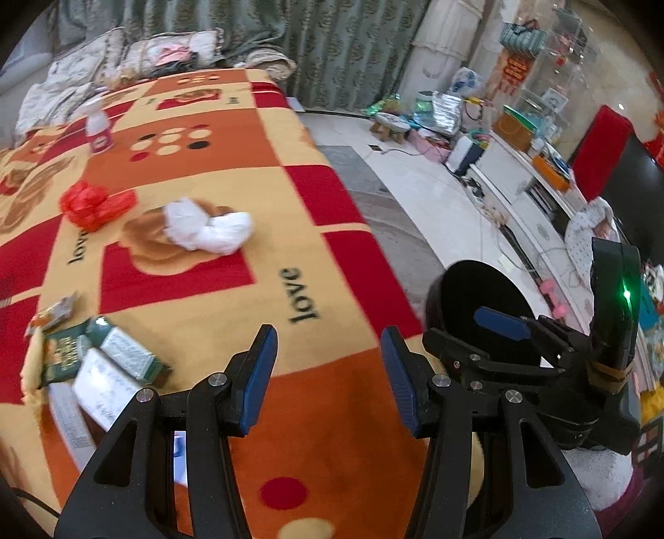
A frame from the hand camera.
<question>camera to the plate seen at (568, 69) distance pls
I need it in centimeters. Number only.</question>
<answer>not in the image</answer>
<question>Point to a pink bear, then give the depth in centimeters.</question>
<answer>pink bear not visible</answer>
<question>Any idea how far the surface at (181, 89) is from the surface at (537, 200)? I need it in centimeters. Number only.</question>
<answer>181.0</answer>
